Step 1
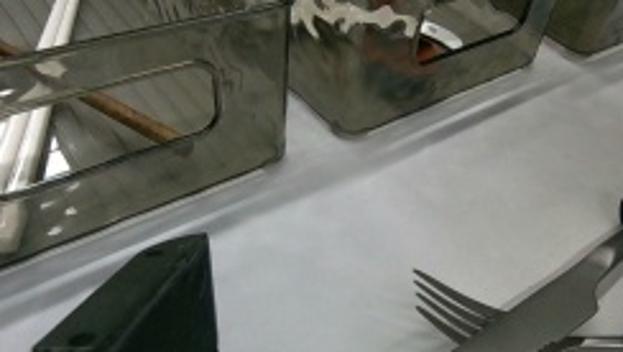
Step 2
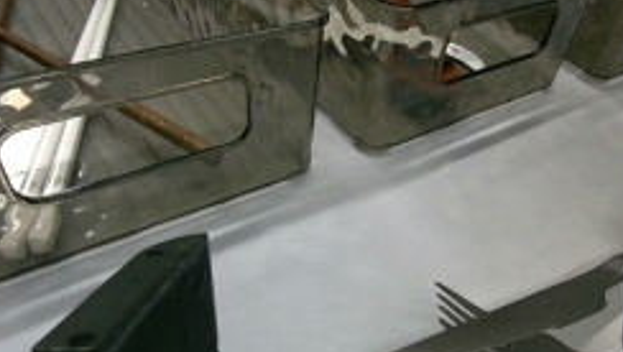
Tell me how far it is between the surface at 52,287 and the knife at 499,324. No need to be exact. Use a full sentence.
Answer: The real-world distance between the surface at 52,287 and the knife at 499,324 is approximately 16 cm.
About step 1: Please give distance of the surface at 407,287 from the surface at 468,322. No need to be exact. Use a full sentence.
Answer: Measured point to point, the surface at 407,287 and the surface at 468,322 are 3 cm apart.
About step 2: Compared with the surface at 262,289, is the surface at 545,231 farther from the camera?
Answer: yes
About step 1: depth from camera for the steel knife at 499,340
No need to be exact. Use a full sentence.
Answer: The steel knife at 499,340 appears at a camera distance of 18 cm.
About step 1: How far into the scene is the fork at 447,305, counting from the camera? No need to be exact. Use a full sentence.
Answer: The estimated depth of the fork at 447,305 from the camera is 20 cm.
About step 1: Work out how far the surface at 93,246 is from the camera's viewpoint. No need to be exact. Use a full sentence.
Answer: From where the picture was taken, the surface at 93,246 is about 22 cm away.
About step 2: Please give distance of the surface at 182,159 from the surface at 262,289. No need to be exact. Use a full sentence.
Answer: The Euclidean distance from the surface at 182,159 to the surface at 262,289 measures 6 cm.
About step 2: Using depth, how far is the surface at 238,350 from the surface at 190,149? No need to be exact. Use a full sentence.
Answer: The straight-line distance between the surface at 238,350 and the surface at 190,149 is 9 cm.
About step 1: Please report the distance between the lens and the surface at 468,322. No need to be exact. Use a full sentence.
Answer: From the lens, the surface at 468,322 is about 19 cm away.
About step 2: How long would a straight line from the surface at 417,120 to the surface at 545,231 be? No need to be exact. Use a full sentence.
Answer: Measured point to point, the surface at 417,120 and the surface at 545,231 are 8 cm apart.
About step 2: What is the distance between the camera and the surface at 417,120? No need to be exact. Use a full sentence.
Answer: The estimated depth of the surface at 417,120 from the camera is 27 cm.
